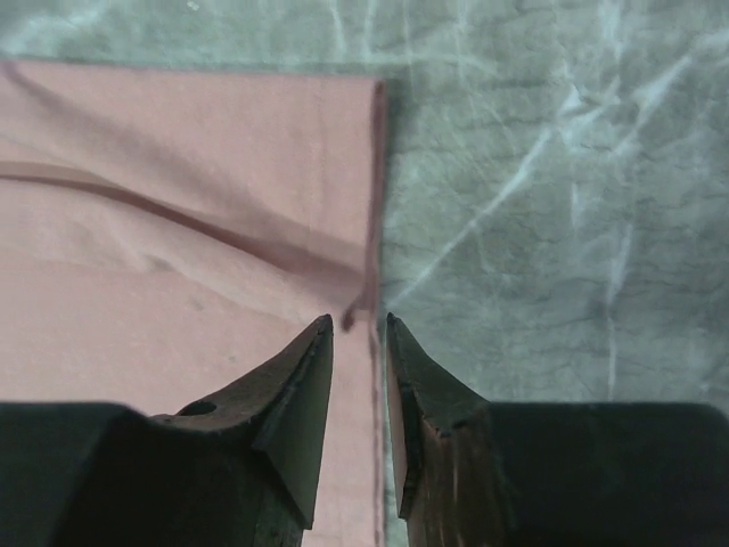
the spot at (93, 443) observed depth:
1.3 inches
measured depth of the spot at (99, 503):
1.3 inches
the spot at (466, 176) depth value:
6.8 inches
